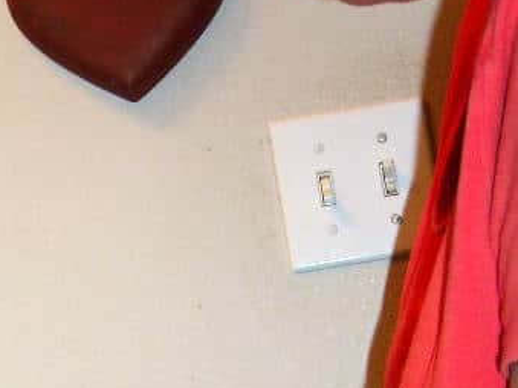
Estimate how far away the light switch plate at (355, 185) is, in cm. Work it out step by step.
Endpoints: (345, 109), (345, 266)
Actual size: about 13.5 cm
Size in the image = 266 - 109 = 157 px
Focal length: about 1470 px
Distance = focal length * actual size / size in the image = 1470 * 13.5 / 157 = 126.4 cm
